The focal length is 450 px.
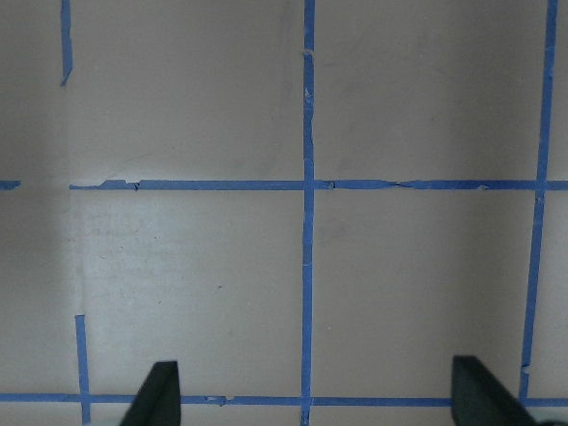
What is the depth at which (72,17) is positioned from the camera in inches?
17.38

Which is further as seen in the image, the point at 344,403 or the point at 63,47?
the point at 344,403

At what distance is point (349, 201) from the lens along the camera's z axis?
467 millimetres

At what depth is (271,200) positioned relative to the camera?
1.533 feet

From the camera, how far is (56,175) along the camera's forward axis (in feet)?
1.524

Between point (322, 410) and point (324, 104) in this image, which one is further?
point (322, 410)

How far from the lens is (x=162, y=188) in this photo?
46.6 cm

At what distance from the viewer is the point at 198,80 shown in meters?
0.450

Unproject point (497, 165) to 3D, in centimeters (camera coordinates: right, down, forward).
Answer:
(21.8, -4.8, 46.0)

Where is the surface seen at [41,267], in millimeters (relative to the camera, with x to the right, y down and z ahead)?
(-260, 58, 479)

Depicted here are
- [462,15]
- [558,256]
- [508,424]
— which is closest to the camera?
[508,424]

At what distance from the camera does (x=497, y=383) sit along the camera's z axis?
0.410ft

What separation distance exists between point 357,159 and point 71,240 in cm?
31.3

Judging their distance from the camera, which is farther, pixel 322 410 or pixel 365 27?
pixel 322 410

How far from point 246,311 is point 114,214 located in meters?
0.173

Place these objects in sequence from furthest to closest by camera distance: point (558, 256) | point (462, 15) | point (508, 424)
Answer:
point (558, 256), point (462, 15), point (508, 424)

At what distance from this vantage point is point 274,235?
0.473 metres

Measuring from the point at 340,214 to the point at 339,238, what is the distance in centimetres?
2.5

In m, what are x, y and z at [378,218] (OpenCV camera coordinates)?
(0.098, 0.006, 0.469)

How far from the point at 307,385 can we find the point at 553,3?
0.465 metres

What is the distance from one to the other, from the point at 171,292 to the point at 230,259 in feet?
0.241

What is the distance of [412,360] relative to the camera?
0.492 meters

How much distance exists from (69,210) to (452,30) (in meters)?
0.431
